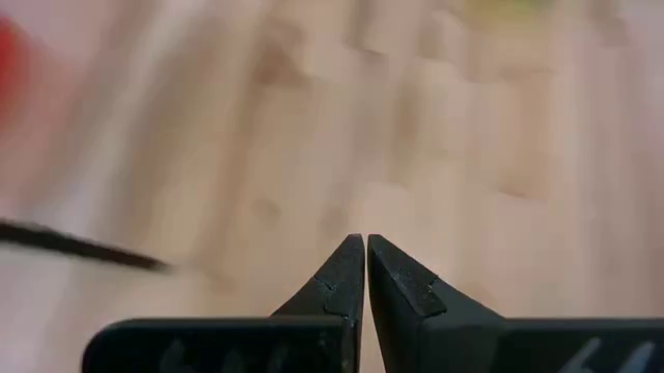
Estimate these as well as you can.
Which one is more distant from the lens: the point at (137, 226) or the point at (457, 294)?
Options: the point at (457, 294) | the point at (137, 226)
the point at (137, 226)
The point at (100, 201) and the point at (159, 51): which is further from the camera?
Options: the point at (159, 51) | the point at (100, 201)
the point at (159, 51)
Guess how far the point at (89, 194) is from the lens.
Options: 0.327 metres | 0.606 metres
0.327 metres
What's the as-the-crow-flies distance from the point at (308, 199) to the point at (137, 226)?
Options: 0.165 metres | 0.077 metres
0.165 metres
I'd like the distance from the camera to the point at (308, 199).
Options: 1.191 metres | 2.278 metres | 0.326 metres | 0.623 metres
0.326 metres
